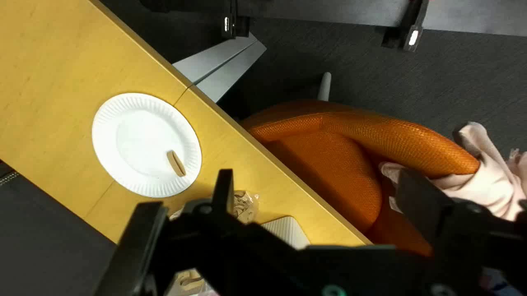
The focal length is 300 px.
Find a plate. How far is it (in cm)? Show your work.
Pixel: (141, 128)
Edge pixels: (104, 103), (188, 186)
Apparent size = sqrt((188 - 104)^2 + (186 - 103)^2) = 118 px
Actual size ≈ 22.5 cm
Distance from the camera = focal length * actual size / apparent size = 300 * 22.5 / 118 = 57.2 cm
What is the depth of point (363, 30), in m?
1.149
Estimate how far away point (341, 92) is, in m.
1.266
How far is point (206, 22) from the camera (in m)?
1.305
